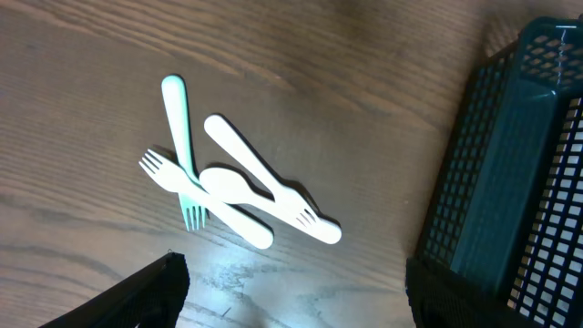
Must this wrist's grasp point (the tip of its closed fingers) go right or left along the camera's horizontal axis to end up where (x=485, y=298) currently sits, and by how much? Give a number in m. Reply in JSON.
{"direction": "right", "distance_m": 0.043}

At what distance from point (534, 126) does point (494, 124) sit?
0.125 meters

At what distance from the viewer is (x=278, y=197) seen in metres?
0.305

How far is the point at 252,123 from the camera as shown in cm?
31.5

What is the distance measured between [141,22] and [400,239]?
14.23 inches

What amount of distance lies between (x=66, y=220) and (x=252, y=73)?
0.252 meters

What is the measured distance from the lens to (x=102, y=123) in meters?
0.309

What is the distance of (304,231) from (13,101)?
33.3 cm

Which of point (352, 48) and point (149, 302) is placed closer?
point (149, 302)

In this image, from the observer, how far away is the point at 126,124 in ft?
1.018

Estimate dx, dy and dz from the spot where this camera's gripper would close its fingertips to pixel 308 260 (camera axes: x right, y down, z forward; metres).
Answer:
(0.017, 0.070, 0.227)

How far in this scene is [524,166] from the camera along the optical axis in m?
0.321

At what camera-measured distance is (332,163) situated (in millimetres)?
320

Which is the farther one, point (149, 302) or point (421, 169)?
point (421, 169)

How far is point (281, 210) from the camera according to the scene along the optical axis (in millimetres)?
307

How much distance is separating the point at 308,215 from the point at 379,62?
0.180 metres

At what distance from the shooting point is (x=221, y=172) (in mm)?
305

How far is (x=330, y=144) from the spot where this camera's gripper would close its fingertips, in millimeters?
234

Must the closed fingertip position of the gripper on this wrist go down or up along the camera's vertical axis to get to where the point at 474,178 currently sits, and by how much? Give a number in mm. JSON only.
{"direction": "up", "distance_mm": 22}

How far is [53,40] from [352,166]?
340 mm

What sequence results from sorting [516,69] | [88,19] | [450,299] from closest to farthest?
[450,299] < [516,69] < [88,19]

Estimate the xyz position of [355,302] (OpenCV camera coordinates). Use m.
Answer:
(0.068, 0.152, 0.325)

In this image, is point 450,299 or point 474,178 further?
point 474,178

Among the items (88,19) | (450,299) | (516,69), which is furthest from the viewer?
(88,19)

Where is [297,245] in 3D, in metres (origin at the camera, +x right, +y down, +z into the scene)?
(0.004, 0.088, 0.321)

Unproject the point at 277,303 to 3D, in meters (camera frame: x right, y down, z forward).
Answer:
(-0.018, 0.152, 0.322)

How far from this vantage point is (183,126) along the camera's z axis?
308 mm
